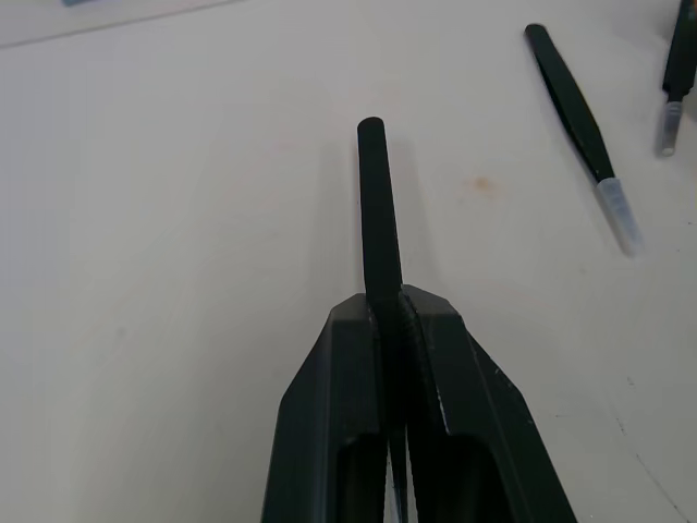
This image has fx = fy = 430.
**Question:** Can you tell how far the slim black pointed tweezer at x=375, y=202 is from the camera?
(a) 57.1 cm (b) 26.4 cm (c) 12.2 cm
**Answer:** c

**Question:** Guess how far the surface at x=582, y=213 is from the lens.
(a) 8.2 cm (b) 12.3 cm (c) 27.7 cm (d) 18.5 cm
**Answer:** b

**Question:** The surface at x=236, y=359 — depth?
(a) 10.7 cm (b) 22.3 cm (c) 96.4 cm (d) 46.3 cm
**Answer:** a

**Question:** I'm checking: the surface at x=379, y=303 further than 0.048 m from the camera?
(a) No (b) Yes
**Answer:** b

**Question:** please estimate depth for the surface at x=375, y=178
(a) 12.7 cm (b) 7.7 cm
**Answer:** a

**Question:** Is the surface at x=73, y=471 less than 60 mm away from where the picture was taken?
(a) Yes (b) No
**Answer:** b

